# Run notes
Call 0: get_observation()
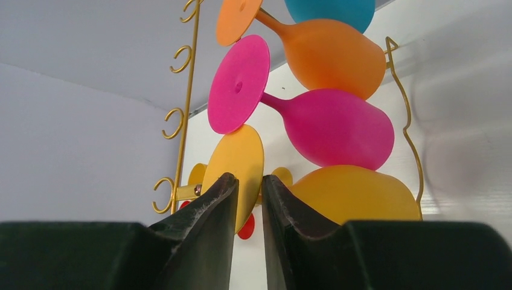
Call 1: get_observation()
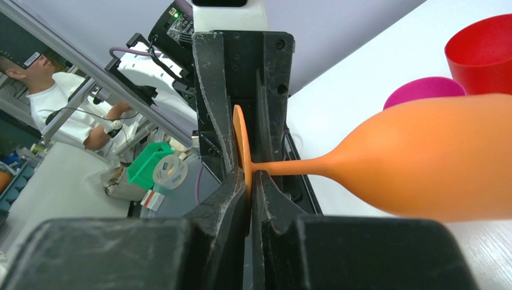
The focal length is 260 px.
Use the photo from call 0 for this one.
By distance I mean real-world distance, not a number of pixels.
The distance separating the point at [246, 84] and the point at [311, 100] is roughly 0.07 metres.
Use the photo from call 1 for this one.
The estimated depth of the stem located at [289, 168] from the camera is 0.15 metres.
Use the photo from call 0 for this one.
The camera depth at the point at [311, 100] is 0.23 metres.
